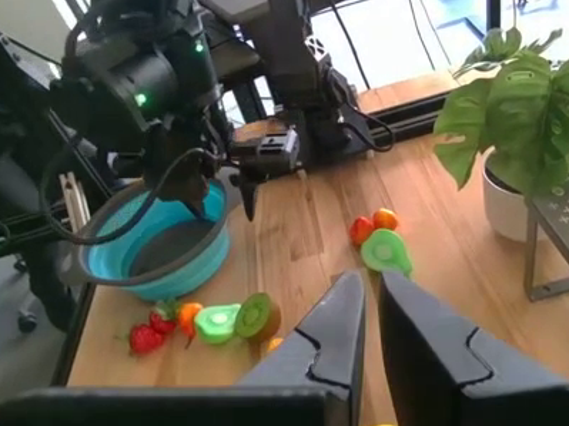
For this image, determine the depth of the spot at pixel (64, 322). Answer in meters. Maybe 1.821 m.
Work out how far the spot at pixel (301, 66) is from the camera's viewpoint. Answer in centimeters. Estimated at 60.9 cm.
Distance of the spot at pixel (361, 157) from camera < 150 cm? yes
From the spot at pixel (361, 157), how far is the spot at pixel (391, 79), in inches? ~77.2 in
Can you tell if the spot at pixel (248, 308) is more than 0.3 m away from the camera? yes
